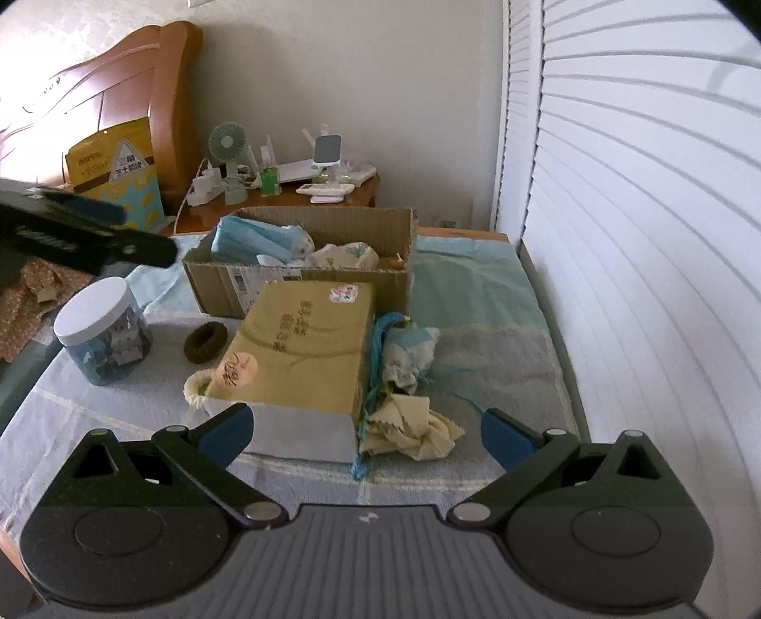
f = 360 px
compared to the white lid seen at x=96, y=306, the cream cloth seen at x=405, y=424 is more to the right in this shot.
Along the image's vertical axis, the cream cloth seen at x=405, y=424 is displaced from the white lid in this direction: down.
